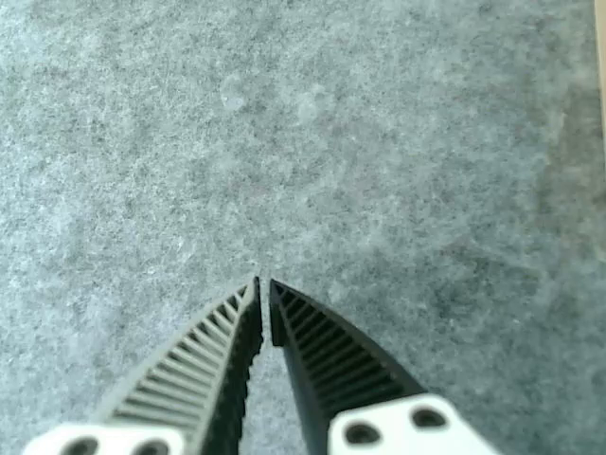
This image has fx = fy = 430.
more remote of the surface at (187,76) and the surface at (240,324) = the surface at (187,76)
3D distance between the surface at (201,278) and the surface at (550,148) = 13.1 cm
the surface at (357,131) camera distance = 16.0 cm
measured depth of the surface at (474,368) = 13.8 cm
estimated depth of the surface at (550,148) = 14.4 cm
